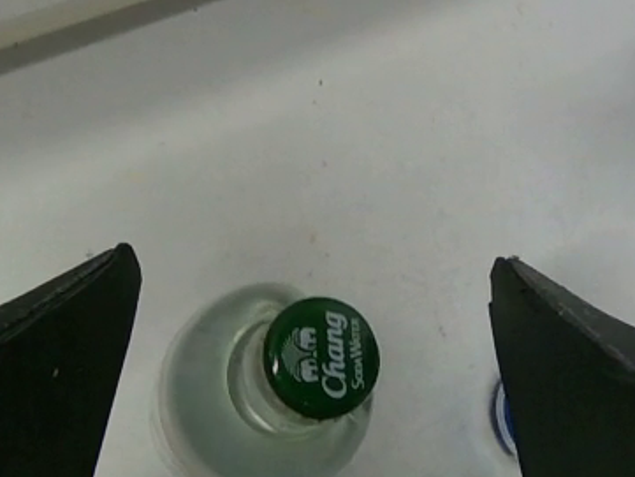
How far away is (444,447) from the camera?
0.328 metres

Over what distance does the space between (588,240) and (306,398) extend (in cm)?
28.3

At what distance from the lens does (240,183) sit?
342 millimetres

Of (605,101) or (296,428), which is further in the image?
(605,101)

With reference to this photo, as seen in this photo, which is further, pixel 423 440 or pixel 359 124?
pixel 359 124

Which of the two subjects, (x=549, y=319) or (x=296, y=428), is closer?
(x=549, y=319)

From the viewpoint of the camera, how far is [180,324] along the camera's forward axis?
31.4cm

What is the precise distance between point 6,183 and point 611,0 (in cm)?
39.3

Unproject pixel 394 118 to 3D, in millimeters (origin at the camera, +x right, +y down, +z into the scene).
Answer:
(43, -66, 377)

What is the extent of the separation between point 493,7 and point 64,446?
0.387 meters

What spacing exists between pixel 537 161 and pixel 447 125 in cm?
5.8

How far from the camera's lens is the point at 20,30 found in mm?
276

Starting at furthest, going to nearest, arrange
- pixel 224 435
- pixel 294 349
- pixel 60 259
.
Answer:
pixel 60 259 → pixel 224 435 → pixel 294 349

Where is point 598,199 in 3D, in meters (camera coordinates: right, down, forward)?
(0.165, -0.023, 0.397)

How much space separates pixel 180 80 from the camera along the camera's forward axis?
0.351 meters

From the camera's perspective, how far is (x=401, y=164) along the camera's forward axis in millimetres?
369

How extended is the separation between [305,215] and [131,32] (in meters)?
0.131

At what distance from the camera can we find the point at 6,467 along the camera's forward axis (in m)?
0.096

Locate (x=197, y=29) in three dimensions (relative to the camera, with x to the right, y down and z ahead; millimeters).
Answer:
(-64, -112, 362)

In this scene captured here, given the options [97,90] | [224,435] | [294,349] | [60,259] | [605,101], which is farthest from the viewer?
[605,101]

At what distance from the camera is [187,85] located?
0.351 metres

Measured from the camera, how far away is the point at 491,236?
0.370 m

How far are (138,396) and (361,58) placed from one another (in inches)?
8.41
